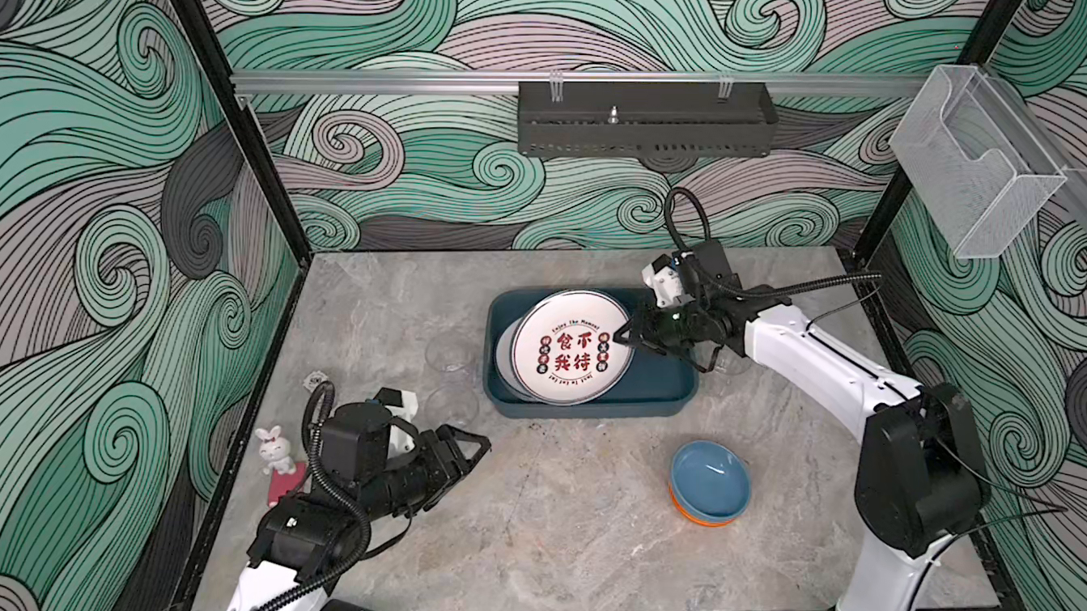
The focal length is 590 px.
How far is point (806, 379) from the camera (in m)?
0.592
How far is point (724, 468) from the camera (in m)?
0.848
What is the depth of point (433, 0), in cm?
90.1
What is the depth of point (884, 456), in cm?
48.8
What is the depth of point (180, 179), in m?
0.889
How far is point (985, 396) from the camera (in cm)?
94.5
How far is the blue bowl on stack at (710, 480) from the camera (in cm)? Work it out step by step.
Edges: (671, 460), (748, 499)
Actual size: about 12.0 cm
Apparent size = sqrt((748 - 671)^2 + (499 - 460)^2) = 86 px
Distance = focal length * actual size / apparent size = 590 * 12.0 / 86 = 82.3 cm
